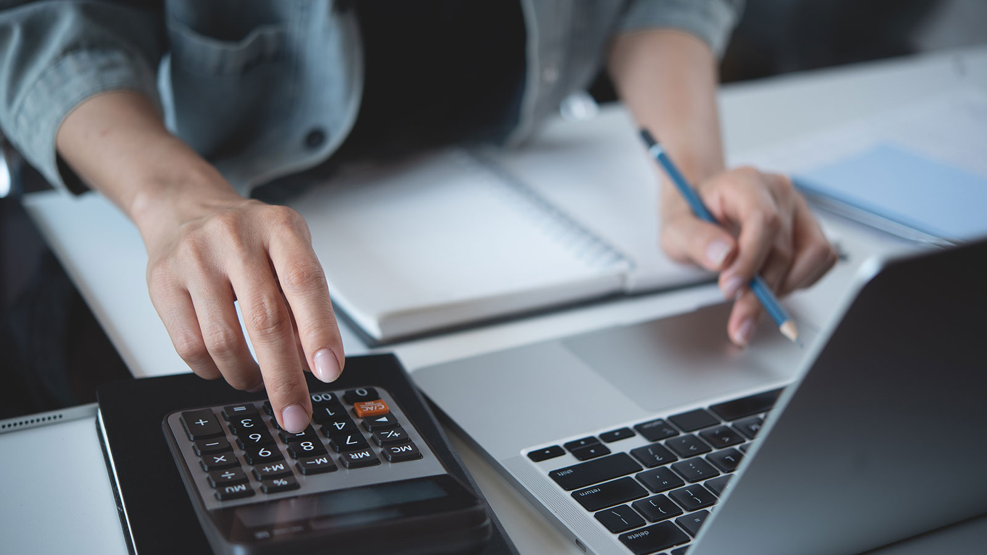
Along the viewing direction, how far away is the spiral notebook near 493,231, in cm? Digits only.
73.0
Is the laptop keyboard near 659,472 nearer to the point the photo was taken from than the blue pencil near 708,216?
Yes
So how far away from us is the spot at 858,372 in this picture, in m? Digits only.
0.428
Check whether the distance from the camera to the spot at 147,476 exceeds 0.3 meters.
Yes
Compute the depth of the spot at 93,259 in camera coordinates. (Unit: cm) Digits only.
69.2
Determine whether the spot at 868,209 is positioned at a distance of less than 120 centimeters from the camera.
Yes
